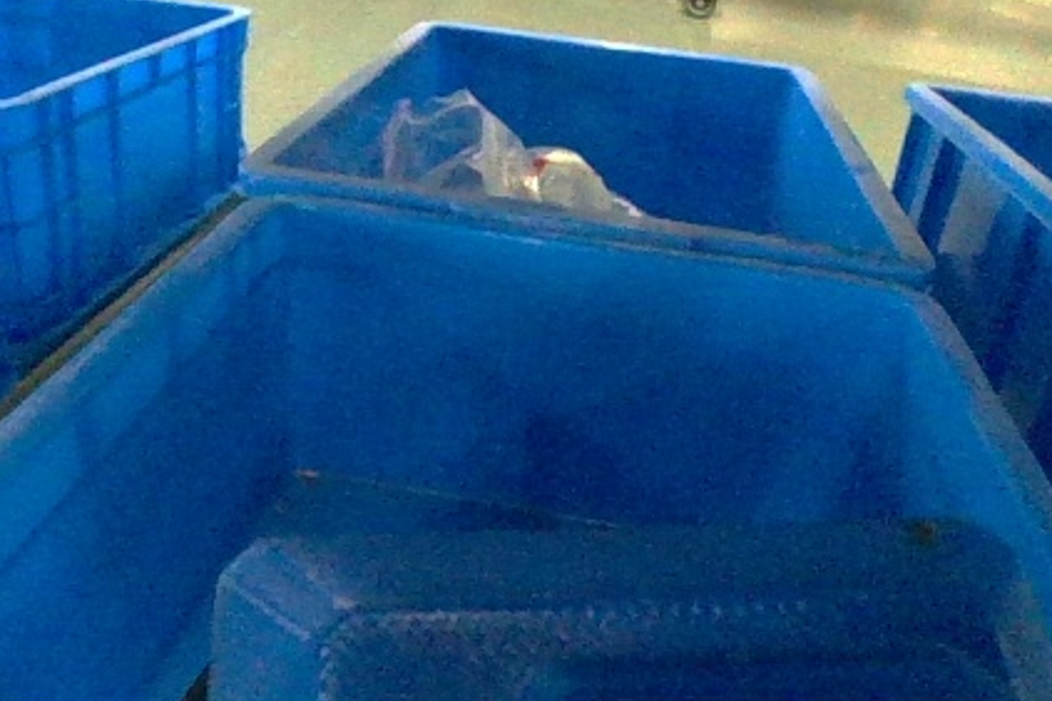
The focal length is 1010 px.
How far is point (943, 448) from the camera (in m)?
0.38
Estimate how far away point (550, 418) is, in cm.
51.6
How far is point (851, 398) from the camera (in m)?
0.47
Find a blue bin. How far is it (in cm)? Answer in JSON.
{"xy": [774, 170], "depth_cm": 84.6}
